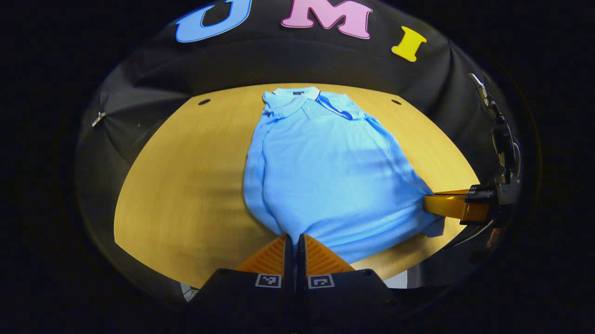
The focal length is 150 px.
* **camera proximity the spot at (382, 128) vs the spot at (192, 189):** The spot at (192, 189).
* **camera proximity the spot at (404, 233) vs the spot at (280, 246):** The spot at (280, 246).
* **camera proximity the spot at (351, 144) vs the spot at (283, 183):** The spot at (283, 183).
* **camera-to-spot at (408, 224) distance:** 0.16 m.
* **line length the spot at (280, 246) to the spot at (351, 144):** 0.25 m.
